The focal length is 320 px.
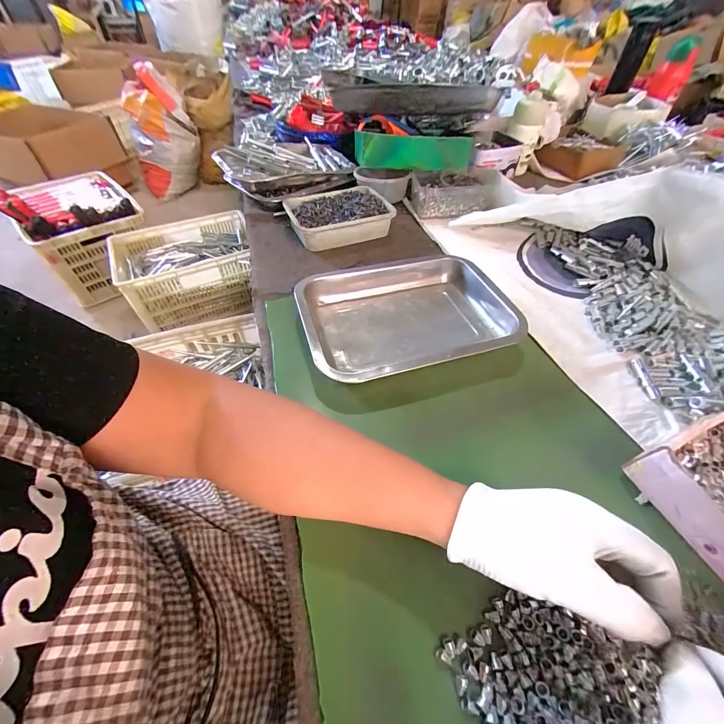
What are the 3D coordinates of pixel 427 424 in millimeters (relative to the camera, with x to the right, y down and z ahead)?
(70, 67, 345)

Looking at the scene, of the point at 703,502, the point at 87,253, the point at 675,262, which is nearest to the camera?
the point at 703,502

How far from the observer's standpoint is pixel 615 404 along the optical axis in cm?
35.2

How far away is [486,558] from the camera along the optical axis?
0.197 meters

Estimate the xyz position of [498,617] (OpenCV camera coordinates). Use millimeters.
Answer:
(98, 184, 233)

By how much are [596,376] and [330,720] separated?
40.1 cm

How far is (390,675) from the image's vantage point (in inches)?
8.59

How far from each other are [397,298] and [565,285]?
0.261m

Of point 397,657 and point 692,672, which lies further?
point 397,657

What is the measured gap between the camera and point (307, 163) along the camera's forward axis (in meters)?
0.679

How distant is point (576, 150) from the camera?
0.730m

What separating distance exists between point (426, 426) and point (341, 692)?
0.214 meters

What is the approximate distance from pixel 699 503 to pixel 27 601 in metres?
0.428

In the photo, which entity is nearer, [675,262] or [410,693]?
[410,693]

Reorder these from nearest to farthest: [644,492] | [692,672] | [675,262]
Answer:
[692,672] < [644,492] < [675,262]

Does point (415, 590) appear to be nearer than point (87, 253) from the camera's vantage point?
Yes

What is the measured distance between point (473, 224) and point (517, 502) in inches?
19.74

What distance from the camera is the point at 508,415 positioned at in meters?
0.347

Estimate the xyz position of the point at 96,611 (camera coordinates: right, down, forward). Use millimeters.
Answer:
(-138, 130, 168)

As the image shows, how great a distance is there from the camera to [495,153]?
25.57 inches

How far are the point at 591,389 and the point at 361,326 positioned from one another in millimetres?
281

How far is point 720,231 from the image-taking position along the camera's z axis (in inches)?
16.53

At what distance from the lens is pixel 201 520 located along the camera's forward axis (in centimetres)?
39.5
